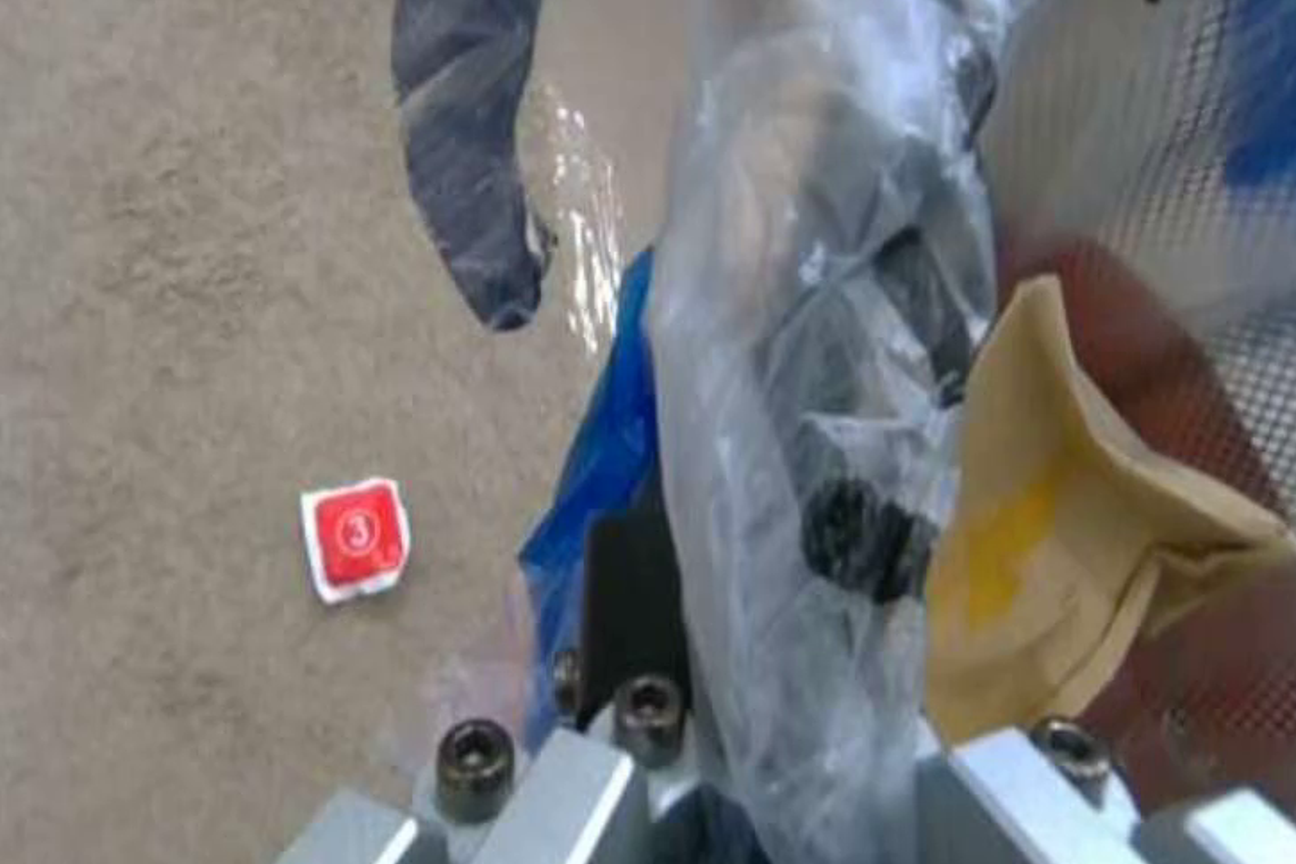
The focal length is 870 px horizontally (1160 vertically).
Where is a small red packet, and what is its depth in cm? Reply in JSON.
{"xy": [356, 523], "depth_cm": 42.9}
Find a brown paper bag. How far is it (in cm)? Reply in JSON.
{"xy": [1088, 541], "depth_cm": 18.3}
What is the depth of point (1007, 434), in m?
0.18
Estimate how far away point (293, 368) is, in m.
0.45
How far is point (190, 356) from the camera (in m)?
0.44
